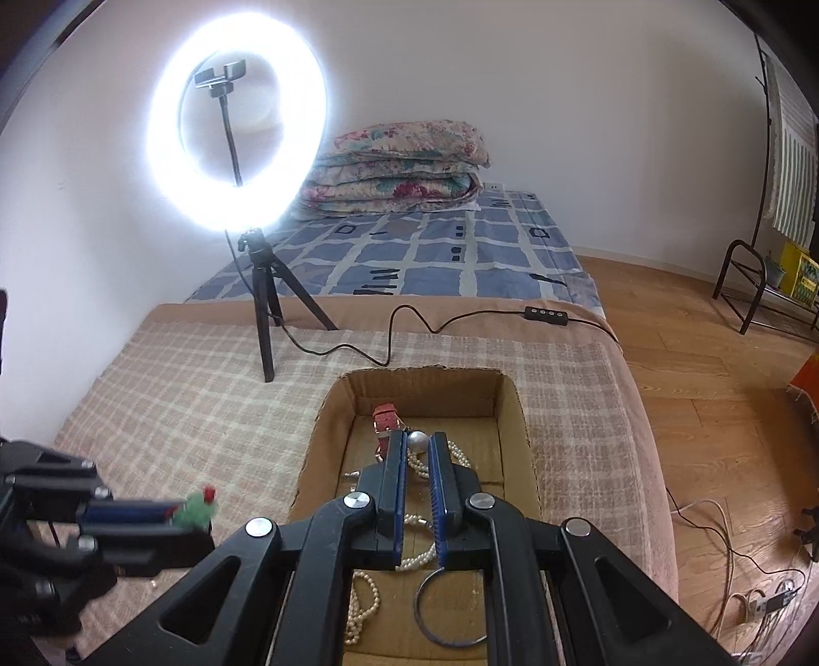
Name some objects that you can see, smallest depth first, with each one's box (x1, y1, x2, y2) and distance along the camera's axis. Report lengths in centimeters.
1. red leather strap: [373, 403, 402, 460]; 26.0 cm
2. cardboard box: [289, 367, 541, 666]; 32.2 cm
3. folded floral quilt: [294, 120, 490, 219]; 89.2 cm

